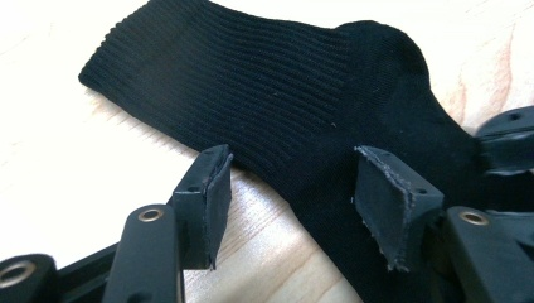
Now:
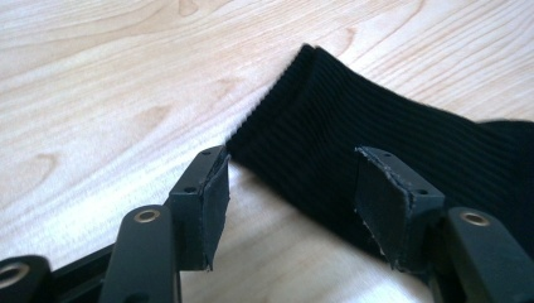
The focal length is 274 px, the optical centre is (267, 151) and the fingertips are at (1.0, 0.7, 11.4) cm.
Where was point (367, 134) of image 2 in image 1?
[231, 129]
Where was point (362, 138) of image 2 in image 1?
[210, 138]
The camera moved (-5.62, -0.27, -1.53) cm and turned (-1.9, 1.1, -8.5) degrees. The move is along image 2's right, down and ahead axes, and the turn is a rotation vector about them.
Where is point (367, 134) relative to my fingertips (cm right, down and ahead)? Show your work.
Same point in image 1: (231, 129)
Lens distortion: small
Corrected for the turn = (231, 129) rotated by (1.9, -1.1, 8.5) degrees = (230, 114)
Shift in x = 230 − 367 = -137 px
Pixels from centre = 230 − 267 = -37 px
Depth = (focal length × move right − pixels from centre × move ahead) ÷ shift = (274 × (-5.62) − (-37) × (-1.53)) ÷ (-137) = (-1539.88 − 56.61) ÷ (-137) = -1596.49 ÷ (-137) = 11.7 cm
Right of the camera = (x − centre x) × depth ÷ focal length = (367 − 267) × 11.7 ÷ 274 = 4.3 cm
Down from the camera = (y − centre y) × depth ÷ focal length = (134 − 151) × 11.7 ÷ 274 = -0.7 cm
From the fingertips = (right, down, depth) − fingertips = (4.3, -0.7, 11.7) − (1.0, 0.7, 11.4) = (3.3, -1.4, 0.3) cm
Between the fingers? maybe
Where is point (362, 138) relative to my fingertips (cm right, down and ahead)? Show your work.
Same point in image 1: (210, 138)
Lens distortion: small
Corrected for the turn = (210, 138) rotated by (1.9, -1.1, 8.5) degrees = (208, 120)
Shift in x = 208 − 362 = -154 px
Pixels from centre = 208 − 267 = -59 px
Depth = (focal length × move right − pixels from centre × move ahead) ÷ shift = (274 × (-5.62) − (-59) × (-1.53)) ÷ (-154) = (-1539.88 − 90.27) ÷ (-154) = -1630.15 ÷ (-154) = 10.6 cm
Right of the camera = (x − centre x) × depth ÷ focal length = (362 − 267) × 10.6 ÷ 274 = 3.7 cm
Down from the camera = (y − centre y) × depth ÷ focal length = (138 − 151) × 10.6 ÷ 274 = -0.5 cm
From the fingertips = (right, down, depth) − fingertips = (3.7, -0.5, 10.6) − (1.0, 0.7, 11.4) = (2.7, -1.2, -0.8) cm
Between the fingers? maybe
